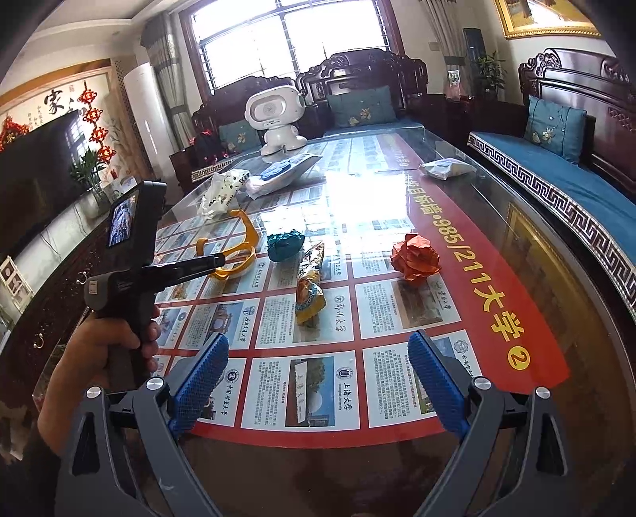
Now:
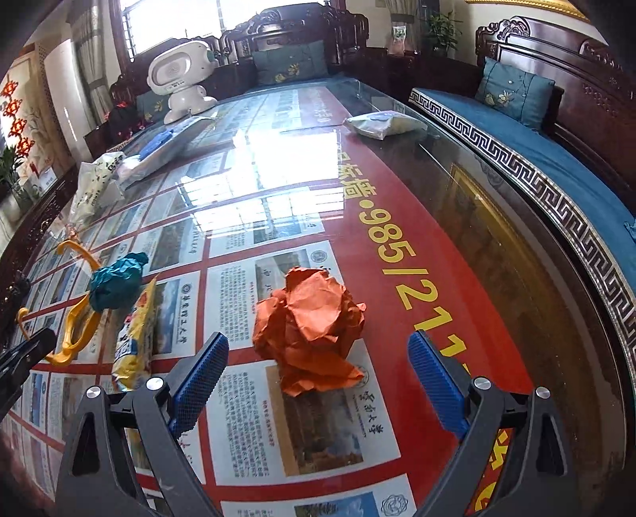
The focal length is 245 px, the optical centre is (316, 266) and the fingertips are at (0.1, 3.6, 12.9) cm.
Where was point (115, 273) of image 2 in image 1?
[291, 235]
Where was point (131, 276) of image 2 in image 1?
[302, 239]
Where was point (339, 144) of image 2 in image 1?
[418, 183]
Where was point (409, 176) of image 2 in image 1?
[470, 208]
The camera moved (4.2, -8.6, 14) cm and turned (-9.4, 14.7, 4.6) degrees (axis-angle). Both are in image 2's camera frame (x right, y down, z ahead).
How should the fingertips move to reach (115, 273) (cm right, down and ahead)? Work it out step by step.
Match in image 1: (291, 235)
Lens distortion: too large to triangulate
Depth ≈ 13.9 cm
Right of the camera ≈ -15.3 cm
Down from the camera ≈ 0.5 cm
Offset = (right, down, depth) − fingertips = (-15.3, 0.5, 13.9) − (0.1, 3.6, 12.9) = (-15.4, -3.1, 1.0) cm
Is that point where the fingertips would close? no
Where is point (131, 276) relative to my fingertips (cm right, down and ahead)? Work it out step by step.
Match in image 1: (302, 239)
Lens distortion: too large to triangulate
Depth ≈ 14.9 cm
Right of the camera ≈ -14.3 cm
Down from the camera ≈ 0.7 cm
Offset = (right, down, depth) − fingertips = (-14.3, 0.7, 14.9) − (0.1, 3.6, 12.9) = (-14.4, -2.9, 2.0) cm
Is that point where the fingertips would close? no
